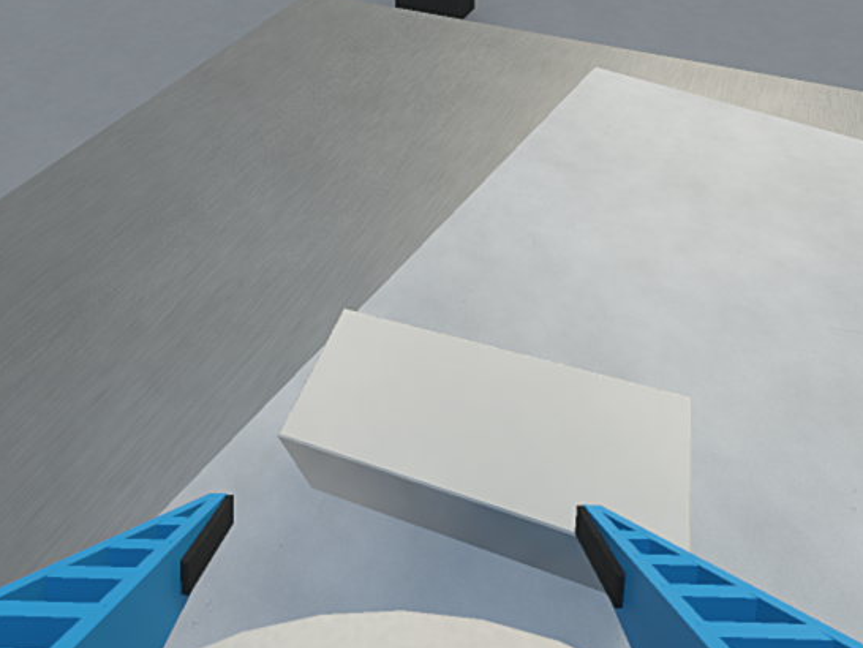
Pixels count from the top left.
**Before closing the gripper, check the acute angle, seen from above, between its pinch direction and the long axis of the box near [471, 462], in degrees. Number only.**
18

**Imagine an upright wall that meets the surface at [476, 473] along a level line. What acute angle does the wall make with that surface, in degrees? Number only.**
90

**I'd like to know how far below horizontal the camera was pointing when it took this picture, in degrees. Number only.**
55

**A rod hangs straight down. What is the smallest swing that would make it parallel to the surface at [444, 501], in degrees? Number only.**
0

